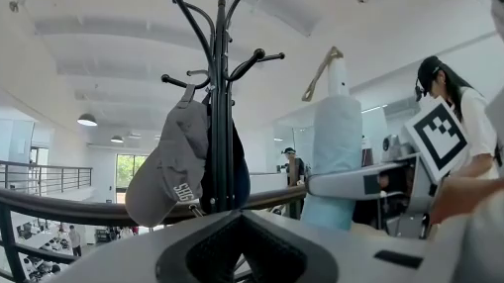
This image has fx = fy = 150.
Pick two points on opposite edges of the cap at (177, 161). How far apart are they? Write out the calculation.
Real size ≈ 9.3 cm
Opposite edges: (154, 148), (203, 175)
Size in the image = √((203 - 154)² + (175 - 148)²) = 56 px
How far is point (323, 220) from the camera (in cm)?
15.3
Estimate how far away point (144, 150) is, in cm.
556.2
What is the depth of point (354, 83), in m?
1.853
